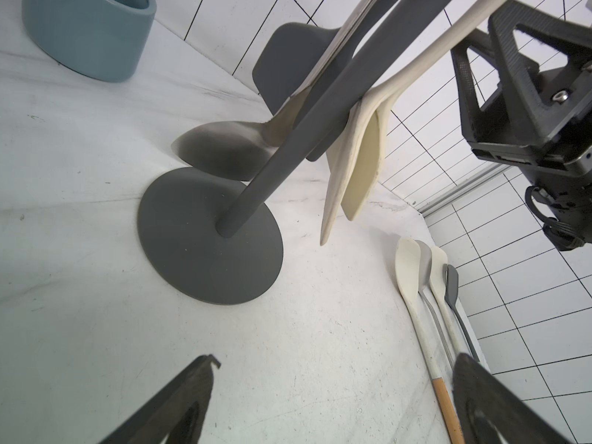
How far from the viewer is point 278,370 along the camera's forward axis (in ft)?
0.73

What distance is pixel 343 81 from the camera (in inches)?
5.51

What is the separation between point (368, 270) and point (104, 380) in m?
0.34

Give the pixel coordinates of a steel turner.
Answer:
(220, 150)

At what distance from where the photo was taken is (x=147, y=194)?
224 millimetres

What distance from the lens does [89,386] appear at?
5.91 inches

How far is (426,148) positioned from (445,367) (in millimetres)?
484

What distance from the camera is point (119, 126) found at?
0.24 metres

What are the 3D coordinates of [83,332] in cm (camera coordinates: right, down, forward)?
(-12.2, 6.0, 16.0)

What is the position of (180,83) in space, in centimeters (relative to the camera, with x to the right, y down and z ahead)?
(-13.7, -15.7, 32.1)

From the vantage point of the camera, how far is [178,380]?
8.0 centimetres

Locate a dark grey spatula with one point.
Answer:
(285, 65)

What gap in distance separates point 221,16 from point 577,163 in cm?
45.0

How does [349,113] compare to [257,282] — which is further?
[257,282]

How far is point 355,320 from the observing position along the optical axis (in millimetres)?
325

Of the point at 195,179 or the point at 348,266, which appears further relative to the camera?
the point at 348,266

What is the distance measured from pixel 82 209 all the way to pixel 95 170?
35 mm

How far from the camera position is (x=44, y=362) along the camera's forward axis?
5.73 inches

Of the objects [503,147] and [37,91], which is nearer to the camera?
[503,147]
